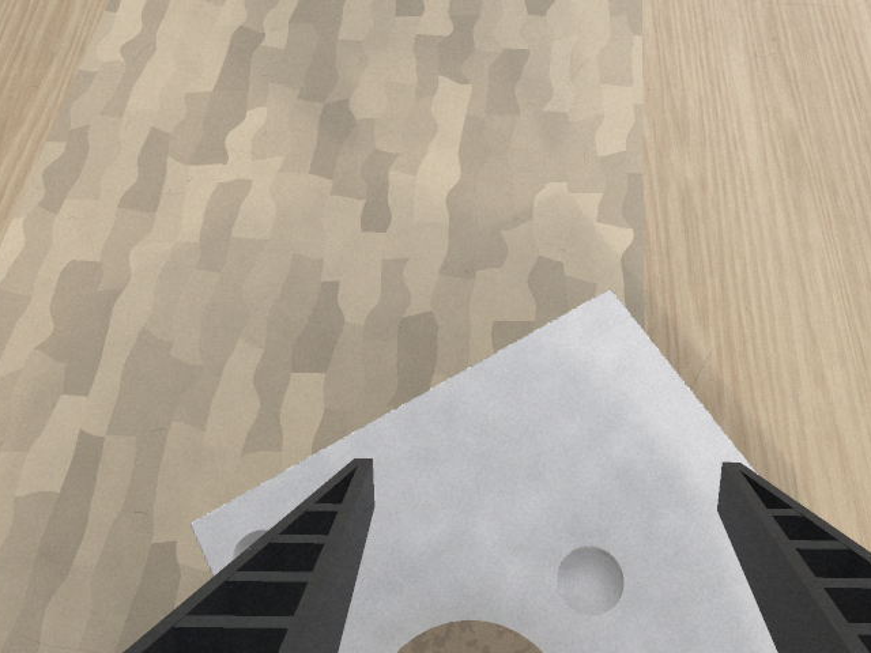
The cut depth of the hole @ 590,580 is 5 mm.
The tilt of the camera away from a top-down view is 28 deg.
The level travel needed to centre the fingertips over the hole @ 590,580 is 16 mm.
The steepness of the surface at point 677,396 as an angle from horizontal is 0 deg.
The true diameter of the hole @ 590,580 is 17 mm.
